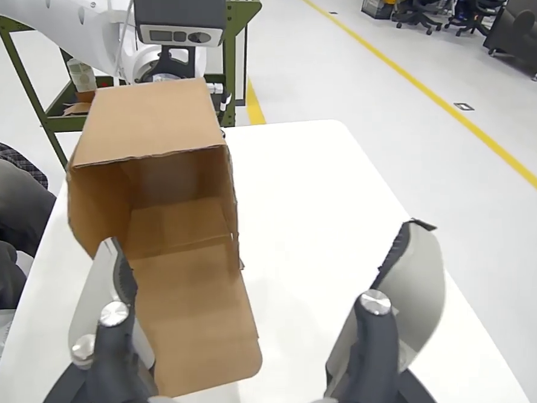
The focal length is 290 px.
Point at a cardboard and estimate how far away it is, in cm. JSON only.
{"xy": [148, 175], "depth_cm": 22.4}
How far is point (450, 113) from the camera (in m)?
1.887
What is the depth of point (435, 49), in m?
2.664
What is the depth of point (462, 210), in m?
1.321
